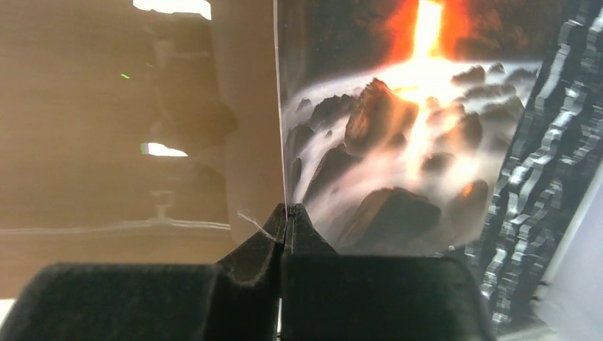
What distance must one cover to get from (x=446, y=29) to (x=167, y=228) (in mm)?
252

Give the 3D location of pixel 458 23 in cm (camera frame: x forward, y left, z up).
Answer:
(23.8, -11.9, 11.1)

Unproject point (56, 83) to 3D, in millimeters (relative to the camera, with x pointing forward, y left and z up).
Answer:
(176, 135, 48)

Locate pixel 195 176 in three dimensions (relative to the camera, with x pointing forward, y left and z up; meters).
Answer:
(0.221, 0.073, -0.004)

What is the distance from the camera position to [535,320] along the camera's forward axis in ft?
1.572

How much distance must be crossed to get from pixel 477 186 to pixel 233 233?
9.45 inches

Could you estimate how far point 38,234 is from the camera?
20.2 cm

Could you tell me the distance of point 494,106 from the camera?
28.4 centimetres

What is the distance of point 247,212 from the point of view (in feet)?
0.801

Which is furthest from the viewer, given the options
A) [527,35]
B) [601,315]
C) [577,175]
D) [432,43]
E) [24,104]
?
[601,315]

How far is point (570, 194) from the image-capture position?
1.250ft

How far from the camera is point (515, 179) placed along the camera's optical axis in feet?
1.103

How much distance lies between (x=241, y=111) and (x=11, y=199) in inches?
5.76

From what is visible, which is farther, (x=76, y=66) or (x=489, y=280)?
(x=489, y=280)

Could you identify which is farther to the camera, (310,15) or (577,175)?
(577,175)

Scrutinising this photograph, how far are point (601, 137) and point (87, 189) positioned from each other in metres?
0.507

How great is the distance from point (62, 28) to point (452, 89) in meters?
0.266

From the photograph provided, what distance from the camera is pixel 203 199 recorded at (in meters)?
0.229

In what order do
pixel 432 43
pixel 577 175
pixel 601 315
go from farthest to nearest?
pixel 601 315 > pixel 577 175 > pixel 432 43

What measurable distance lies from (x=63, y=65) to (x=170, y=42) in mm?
57

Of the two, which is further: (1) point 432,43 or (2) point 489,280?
(2) point 489,280

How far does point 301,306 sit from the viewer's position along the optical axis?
0.031m

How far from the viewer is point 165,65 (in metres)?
0.190
